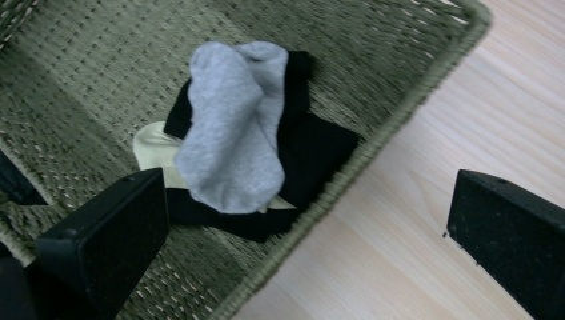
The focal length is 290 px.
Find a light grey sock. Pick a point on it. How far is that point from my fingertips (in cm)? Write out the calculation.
Where the fingertips would meet: at (304, 182), depth ≈ 11.2 cm
Light grey sock: at (227, 159), depth ≈ 20.8 cm
Ahead = object depth − fingertip depth = 20.8 − 11.2 = 9.6 cm
Right of the fingertips ≈ -4.8 cm
Down from the fingertips ≈ -0.9 cm
Distance = √(ahead² + right² + down²) = √(9.6² + (-4.8)² + (-0.9)²) = 10.8 cm
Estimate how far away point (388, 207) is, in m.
0.25
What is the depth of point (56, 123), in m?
0.30
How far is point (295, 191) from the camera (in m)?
0.22
